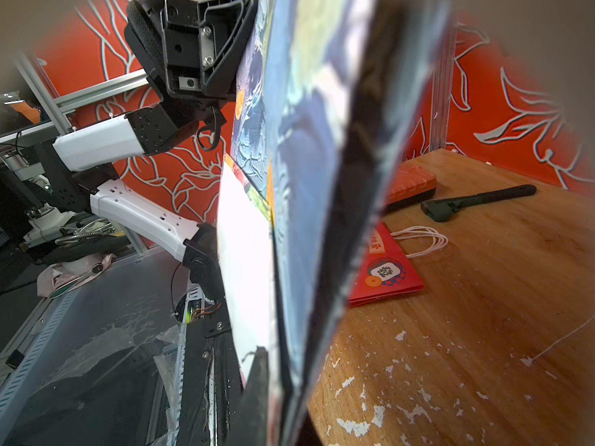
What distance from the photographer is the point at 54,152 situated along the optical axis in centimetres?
36.1

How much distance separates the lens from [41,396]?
0.418 metres

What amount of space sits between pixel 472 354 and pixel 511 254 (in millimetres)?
215

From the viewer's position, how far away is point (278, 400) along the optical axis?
6.8 cm

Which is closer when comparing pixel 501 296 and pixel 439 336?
pixel 439 336

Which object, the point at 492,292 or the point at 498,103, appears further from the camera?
the point at 498,103

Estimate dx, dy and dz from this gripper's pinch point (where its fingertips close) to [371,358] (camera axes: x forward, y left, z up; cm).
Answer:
(28.5, -11.4, -13.5)

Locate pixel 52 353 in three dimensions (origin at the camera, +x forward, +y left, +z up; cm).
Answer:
(49.1, 53.1, -26.5)

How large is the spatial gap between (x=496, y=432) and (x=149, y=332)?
0.555 m

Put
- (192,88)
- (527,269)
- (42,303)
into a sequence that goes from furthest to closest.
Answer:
1. (42,303)
2. (527,269)
3. (192,88)

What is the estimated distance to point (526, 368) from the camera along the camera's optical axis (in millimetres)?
343

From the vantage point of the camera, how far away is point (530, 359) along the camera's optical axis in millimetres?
350

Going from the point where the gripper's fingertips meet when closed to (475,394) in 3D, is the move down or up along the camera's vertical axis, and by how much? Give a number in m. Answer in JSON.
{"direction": "down", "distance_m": 0.143}

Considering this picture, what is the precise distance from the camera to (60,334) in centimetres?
52.8

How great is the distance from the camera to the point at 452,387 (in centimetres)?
33.9

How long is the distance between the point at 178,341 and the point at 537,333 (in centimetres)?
55.9

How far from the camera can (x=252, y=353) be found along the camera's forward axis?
0.275 feet

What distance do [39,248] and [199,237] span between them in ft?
3.621

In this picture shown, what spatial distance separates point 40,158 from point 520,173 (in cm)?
103.9

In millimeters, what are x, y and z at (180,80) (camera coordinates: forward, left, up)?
(215, 107, 121)

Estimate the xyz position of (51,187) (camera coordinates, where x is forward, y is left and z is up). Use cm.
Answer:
(37.9, 41.9, 5.7)

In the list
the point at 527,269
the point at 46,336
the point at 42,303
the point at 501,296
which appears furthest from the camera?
the point at 42,303

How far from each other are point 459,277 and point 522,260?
0.107 m

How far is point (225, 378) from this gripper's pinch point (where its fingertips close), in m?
0.362

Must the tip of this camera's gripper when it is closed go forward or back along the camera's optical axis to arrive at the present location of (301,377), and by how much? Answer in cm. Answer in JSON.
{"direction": "back", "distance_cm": 3.1}

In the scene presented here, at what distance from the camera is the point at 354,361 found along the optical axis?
1.252ft

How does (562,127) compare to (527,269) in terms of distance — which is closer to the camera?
(527,269)
